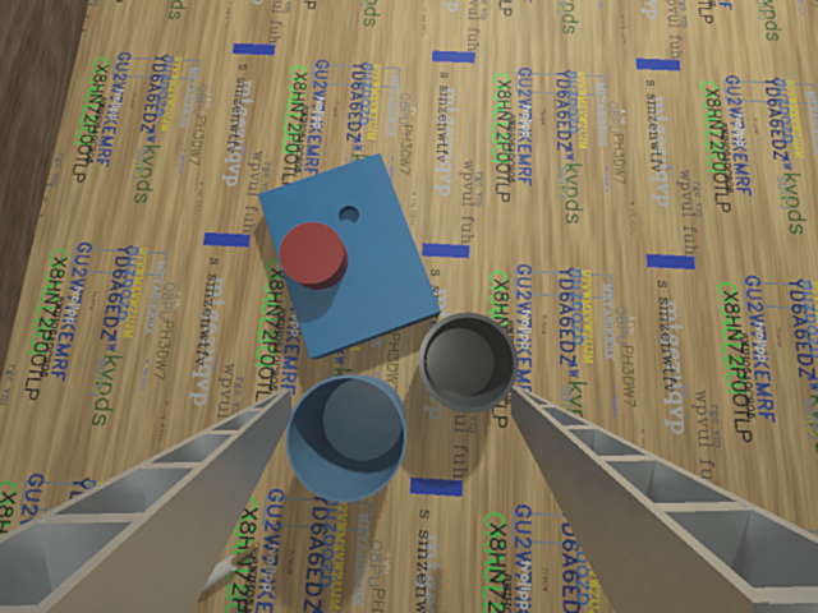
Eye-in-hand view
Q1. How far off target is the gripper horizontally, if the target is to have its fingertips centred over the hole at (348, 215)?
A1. 118 mm

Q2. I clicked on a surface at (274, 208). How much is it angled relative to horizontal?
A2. 0 deg

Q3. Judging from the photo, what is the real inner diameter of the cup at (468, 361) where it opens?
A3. 50 mm

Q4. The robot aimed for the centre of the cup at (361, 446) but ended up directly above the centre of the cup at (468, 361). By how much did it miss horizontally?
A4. 72 mm

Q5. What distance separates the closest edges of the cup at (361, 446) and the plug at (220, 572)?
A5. 69 mm

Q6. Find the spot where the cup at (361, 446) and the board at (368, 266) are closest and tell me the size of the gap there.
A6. 18 mm

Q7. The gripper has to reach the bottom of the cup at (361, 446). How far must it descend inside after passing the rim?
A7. 58 mm

